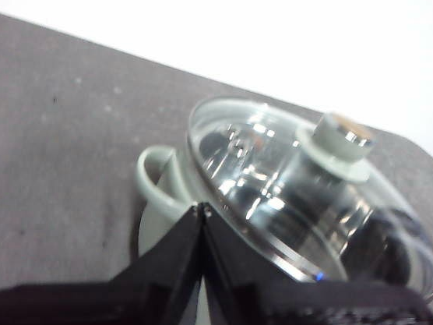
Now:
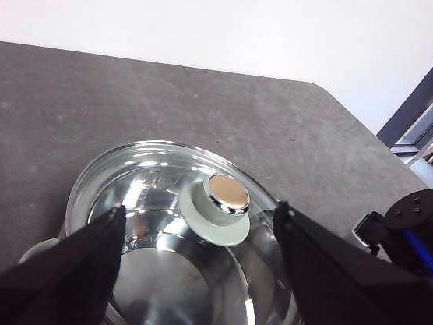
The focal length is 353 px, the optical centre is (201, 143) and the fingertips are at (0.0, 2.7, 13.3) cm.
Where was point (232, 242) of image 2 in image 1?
[355, 178]
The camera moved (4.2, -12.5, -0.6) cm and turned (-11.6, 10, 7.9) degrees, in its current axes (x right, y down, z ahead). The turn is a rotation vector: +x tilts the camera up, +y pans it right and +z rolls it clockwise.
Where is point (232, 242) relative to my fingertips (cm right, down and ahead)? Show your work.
Same point in image 1: (355, 178)
Lens distortion: small
Without the rotation = (355, 178) rotated by (11.6, -10, -7.9) degrees = (285, 90)
Disparity in y = 90 - 242 = -152 px
Pixels from centre = 90 - 143 = -53 px
Depth = (focal length * move down - pixels from centre * move ahead) / disparity = (353 * (-12.5) - (-53) * (-0.6)) / (-152) = (-4412.5 - 31.8) / (-152) = -4444.3 / (-152) = 29.2 cm
Right of the camera = (x - centre x) * depth / focal length = (232 - 201) * 29.2 / 353 = 2.6 cm
Down from the camera = (y - centre y) * depth / focal length = (242 - 143) * 29.2 / 353 = 8.2 cm
Offset = (right, down, depth) - fingertips = (2.6, 8.2, 29.2) - (0.0, 2.7, 13.3) = (2.6, 5.5, 15.9) cm
Between the fingers? no
